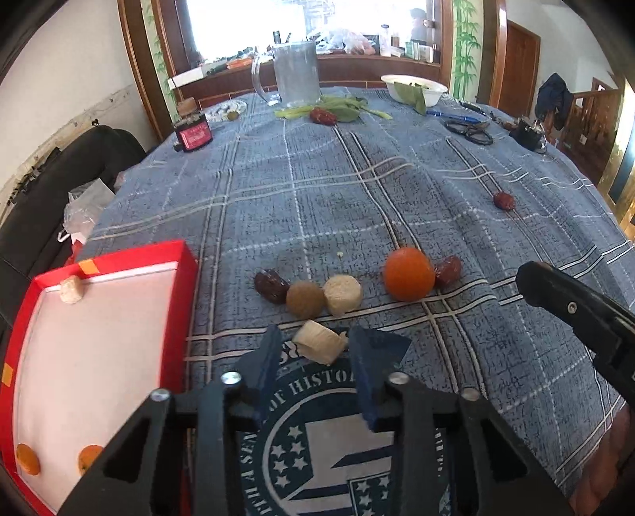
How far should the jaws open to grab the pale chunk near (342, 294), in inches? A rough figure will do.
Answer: Best guess: 1 inch.
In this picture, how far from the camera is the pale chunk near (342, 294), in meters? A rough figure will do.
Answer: Estimated at 0.14 meters.
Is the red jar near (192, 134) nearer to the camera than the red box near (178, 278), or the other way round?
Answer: the red box
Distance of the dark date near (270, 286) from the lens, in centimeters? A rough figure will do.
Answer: Estimated at 15 centimeters.
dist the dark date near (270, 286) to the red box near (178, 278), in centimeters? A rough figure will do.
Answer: Somewhere around 6 centimeters.
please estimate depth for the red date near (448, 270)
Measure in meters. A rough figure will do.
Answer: 0.14 meters, roughly.
